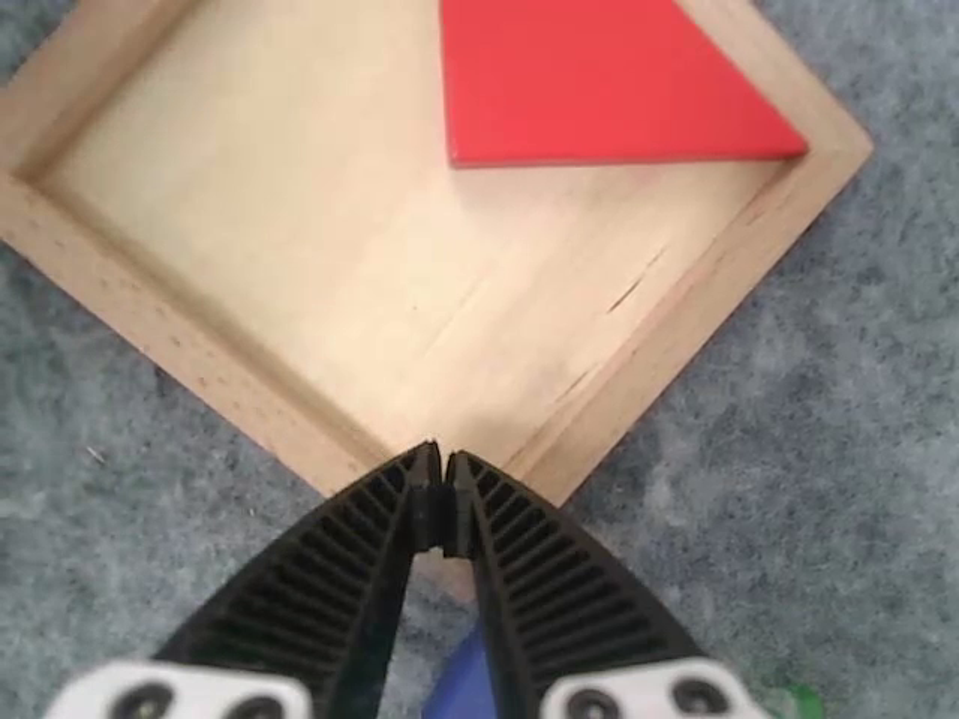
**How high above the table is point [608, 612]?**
Around 6 centimetres.

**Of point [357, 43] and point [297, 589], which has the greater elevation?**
Point [297, 589].

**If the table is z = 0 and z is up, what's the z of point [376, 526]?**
Around 3 centimetres.

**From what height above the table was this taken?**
Around 14 centimetres.

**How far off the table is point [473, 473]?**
Around 2 centimetres.

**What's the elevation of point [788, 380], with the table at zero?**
Around 0 centimetres.

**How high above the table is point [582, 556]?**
Around 5 centimetres.

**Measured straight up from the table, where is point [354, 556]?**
Around 4 centimetres.

